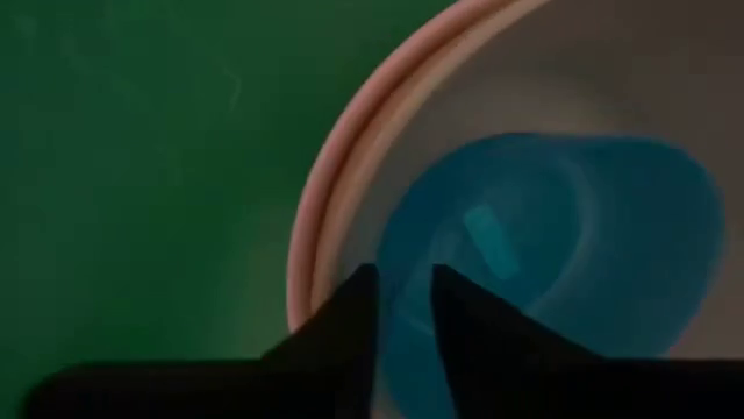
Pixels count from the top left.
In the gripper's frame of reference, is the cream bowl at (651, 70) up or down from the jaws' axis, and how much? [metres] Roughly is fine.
Move the gripper 0.06m up.

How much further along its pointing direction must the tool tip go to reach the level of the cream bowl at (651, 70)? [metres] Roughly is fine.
0.04m along the approach axis.

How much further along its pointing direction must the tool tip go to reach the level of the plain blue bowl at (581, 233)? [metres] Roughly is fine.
0.04m along the approach axis.

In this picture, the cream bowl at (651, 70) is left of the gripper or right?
The cream bowl at (651, 70)? right.

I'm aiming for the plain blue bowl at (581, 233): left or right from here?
Right, as far as I can tell.

